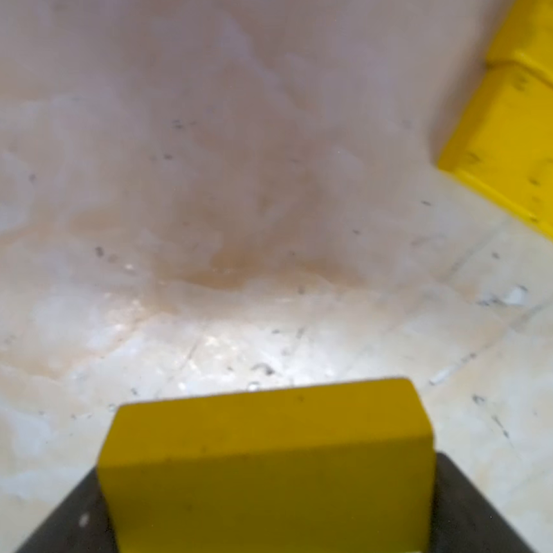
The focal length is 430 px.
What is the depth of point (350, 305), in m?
0.137
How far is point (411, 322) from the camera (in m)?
0.139
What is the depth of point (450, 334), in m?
0.141
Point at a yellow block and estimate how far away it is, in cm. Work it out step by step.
Position in the image: (274, 476)
Edges: (104, 493), (434, 463)
Size in the image = √((434 - 104)² + (493 - 463)²) = 331 px
Real size ≈ 6.0 cm
Depth = focal length × real size / size in the image = 430 × 6.0 / 331 = 7.8 cm
